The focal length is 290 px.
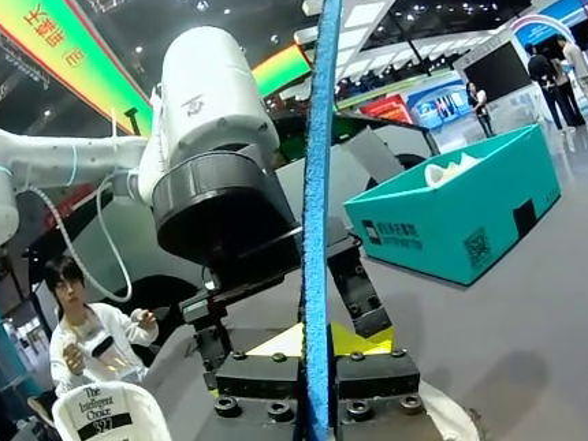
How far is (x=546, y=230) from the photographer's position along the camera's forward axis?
1.014 ft

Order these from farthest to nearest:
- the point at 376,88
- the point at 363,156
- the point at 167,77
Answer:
1. the point at 376,88
2. the point at 363,156
3. the point at 167,77

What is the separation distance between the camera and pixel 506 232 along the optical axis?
33.0 cm

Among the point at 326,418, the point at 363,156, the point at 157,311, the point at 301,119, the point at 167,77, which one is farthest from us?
the point at 301,119

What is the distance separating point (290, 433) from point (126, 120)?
7338 millimetres

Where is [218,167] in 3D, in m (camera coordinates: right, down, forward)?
(-0.037, -0.026, 0.137)

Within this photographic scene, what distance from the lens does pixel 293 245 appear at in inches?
7.26

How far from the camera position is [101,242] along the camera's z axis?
2294 mm

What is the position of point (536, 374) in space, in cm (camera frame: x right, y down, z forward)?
(18.4, 12.2, 14.0)

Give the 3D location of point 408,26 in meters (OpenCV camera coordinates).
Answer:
(2.886, -5.145, 5.955)

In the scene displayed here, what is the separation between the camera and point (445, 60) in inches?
245.93

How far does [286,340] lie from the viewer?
9.3 cm

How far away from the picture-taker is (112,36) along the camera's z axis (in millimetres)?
3757

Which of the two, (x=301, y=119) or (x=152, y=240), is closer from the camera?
(x=152, y=240)

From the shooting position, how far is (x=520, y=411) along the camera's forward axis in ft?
0.403

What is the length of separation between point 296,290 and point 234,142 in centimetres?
54.7

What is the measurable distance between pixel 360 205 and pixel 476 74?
7148 mm

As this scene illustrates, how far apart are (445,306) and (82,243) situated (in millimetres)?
2969

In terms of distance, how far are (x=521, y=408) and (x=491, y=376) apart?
50 mm

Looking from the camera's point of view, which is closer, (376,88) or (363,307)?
(363,307)

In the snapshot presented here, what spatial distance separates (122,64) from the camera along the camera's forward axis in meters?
4.472

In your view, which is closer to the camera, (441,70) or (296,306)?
(296,306)

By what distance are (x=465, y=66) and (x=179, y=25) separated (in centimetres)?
654.0
